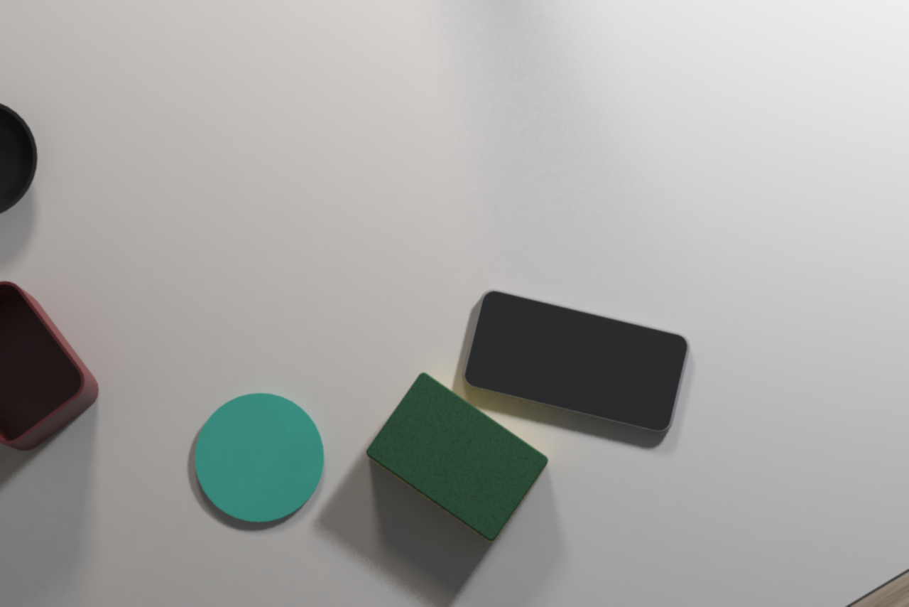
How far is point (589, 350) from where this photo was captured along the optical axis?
1.630m

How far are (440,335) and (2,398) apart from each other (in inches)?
12.20

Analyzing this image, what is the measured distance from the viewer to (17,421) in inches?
64.30

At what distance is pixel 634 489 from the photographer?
1.624 meters

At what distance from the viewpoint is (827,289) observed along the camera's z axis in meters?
1.642

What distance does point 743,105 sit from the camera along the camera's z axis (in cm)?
166.1

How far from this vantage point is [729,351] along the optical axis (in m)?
1.636

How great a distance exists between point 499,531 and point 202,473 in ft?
0.695

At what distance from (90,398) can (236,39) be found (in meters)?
0.277

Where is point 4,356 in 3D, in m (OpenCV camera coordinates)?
(-0.316, 0.037, 1.640)

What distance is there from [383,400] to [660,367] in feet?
0.639

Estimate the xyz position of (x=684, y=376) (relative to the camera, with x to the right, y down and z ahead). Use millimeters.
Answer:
(161, 51, 1634)

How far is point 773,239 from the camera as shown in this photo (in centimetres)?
164.7

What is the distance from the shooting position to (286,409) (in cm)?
163.1
